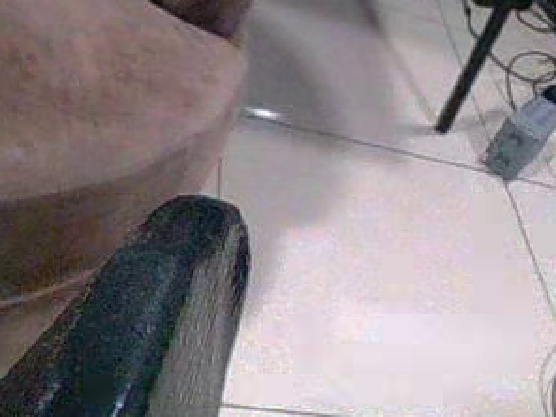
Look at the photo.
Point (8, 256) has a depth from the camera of 25.5 inches.
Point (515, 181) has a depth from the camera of 55.6 inches.
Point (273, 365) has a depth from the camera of 38.4 inches.
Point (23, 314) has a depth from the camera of 28.8 inches.
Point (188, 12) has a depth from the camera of 30.7 inches.
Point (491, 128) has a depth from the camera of 59.8 inches.
